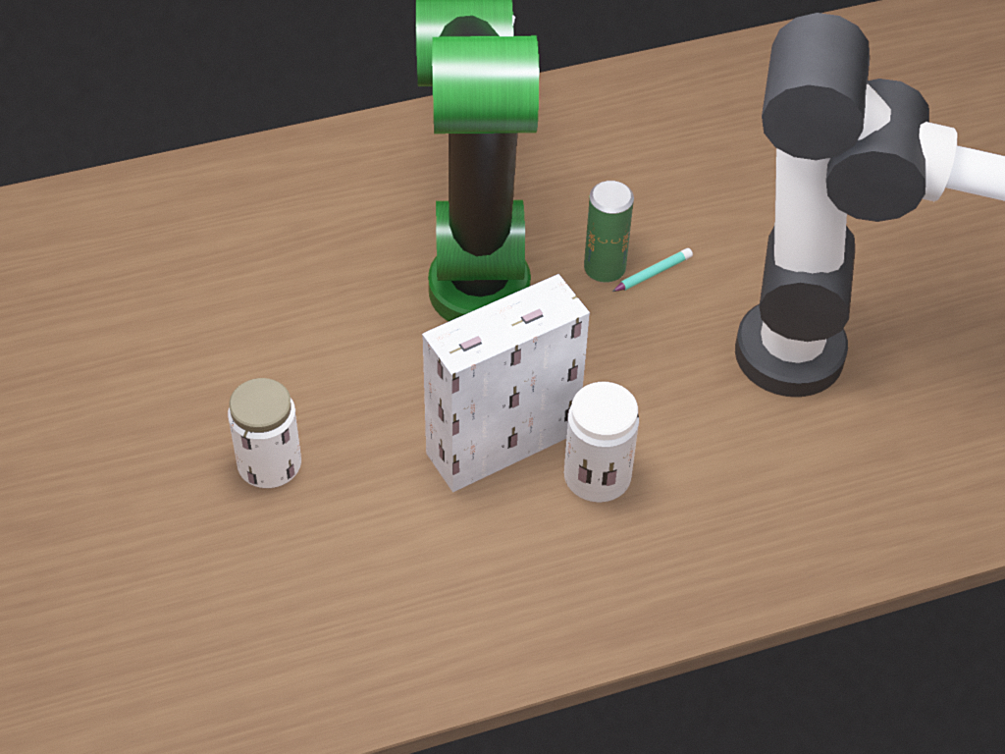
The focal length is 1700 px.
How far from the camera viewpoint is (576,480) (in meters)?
1.901

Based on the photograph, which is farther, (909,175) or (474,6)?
(474,6)

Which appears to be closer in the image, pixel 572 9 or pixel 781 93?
pixel 781 93

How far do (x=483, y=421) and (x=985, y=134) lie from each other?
0.892 m

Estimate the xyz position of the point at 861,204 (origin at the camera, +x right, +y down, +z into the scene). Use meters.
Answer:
(0.371, -0.178, 1.760)

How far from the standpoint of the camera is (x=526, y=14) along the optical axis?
3.747m

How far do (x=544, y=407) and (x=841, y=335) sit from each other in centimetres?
39.2

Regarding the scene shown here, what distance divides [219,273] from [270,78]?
1.573 m

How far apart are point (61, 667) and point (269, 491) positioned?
0.300 m

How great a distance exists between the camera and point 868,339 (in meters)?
2.077

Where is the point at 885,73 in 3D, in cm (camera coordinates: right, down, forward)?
(53.5, -42.4, 237.2)

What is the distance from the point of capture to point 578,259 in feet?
7.048

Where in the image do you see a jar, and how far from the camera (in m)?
[601, 442], 1.831 m

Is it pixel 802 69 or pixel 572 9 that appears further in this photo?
pixel 572 9

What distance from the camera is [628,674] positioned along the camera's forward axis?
1790 mm

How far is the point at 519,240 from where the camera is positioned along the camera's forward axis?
1990 millimetres

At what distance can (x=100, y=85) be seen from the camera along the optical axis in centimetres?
358.2

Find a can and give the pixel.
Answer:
(608, 231)

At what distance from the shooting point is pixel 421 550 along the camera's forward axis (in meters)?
1.880
